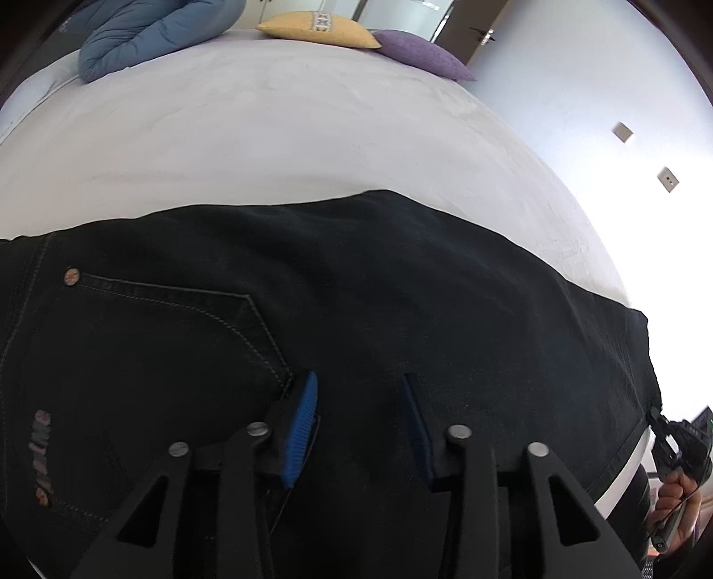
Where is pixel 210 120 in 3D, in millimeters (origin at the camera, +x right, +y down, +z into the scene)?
(-155, -195, 211)

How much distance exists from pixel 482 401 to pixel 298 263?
0.13 m

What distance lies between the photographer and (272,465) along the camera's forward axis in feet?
0.21

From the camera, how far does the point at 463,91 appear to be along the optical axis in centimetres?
67.5

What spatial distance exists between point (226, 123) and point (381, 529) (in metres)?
0.34

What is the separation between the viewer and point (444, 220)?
204 millimetres

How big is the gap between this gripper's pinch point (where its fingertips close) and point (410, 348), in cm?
3.2

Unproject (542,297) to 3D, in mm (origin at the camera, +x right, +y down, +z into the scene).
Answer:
(161, -8, 202)

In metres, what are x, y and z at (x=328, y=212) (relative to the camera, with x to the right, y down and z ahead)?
(-0.018, -0.060, 0.169)

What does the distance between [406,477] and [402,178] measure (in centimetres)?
24.3

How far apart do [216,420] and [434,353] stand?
112 mm

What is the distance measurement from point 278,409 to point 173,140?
0.26 meters

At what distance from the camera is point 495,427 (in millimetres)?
136

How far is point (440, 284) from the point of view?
0.547ft

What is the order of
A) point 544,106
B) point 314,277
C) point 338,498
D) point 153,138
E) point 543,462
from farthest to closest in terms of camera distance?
point 544,106 > point 153,138 > point 314,277 > point 338,498 > point 543,462

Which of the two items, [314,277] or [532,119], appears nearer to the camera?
[314,277]

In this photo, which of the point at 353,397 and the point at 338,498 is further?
the point at 353,397

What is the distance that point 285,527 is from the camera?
0.08m

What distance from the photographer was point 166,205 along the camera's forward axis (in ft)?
0.50

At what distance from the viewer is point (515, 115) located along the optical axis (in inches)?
49.84

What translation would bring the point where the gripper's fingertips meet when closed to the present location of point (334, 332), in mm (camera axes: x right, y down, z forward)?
(-11, -22, 2)

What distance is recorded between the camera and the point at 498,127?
52.7 centimetres

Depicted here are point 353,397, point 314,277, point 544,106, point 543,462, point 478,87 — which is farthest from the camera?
point 478,87

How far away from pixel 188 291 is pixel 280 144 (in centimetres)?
17.4

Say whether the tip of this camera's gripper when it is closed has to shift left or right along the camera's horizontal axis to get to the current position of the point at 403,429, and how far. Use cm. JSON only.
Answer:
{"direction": "right", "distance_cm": 2.2}

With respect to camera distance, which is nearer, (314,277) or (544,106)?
(314,277)

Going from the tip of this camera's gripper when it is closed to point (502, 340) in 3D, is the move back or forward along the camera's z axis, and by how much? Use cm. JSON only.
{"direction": "forward", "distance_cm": 3.4}
